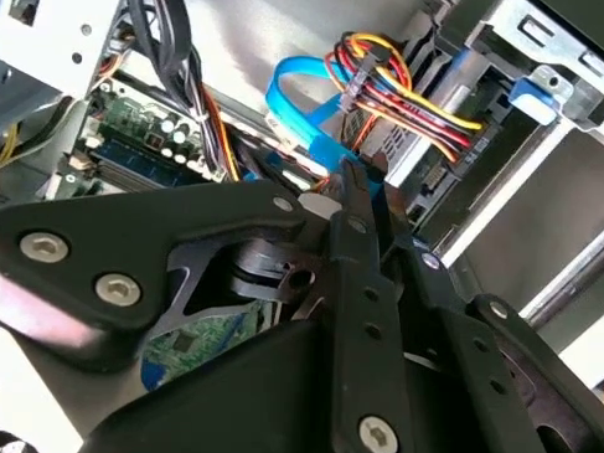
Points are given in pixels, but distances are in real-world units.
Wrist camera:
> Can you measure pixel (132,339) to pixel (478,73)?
approximately 15.9 cm
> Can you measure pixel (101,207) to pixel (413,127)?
approximately 12.3 cm
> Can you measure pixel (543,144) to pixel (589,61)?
approximately 3.7 cm
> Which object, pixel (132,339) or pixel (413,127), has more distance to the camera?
pixel (413,127)
